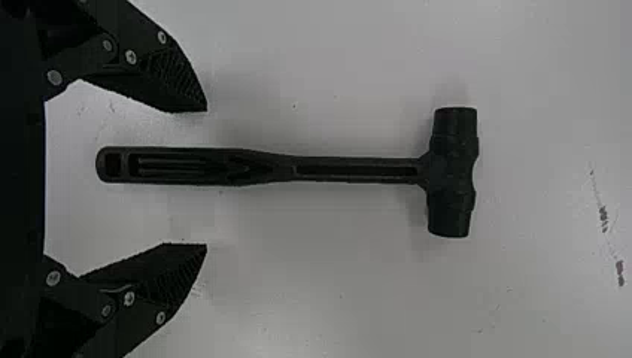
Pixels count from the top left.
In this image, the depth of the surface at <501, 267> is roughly 19.8 centimetres.
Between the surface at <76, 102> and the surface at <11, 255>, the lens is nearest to the surface at <11, 255>.
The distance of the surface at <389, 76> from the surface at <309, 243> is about 10.9 centimetres.
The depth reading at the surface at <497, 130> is 19.1 centimetres.
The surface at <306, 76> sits 18.7 centimetres from the camera.
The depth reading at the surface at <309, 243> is 19.5 centimetres.
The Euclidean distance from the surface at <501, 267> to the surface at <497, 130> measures 8.4 centimetres.
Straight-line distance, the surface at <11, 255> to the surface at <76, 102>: 13.7 centimetres.
